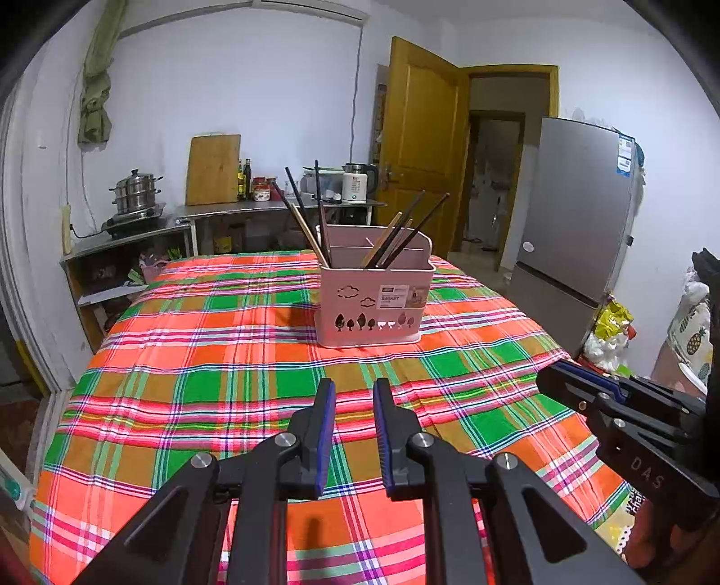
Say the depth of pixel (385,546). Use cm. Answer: 15.1cm
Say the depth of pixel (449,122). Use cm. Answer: 164.8cm
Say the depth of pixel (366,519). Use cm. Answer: 17.2cm
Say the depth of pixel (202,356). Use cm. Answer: 30.7cm
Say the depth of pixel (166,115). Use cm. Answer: 101.2cm
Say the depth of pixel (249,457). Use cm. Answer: 7.1cm
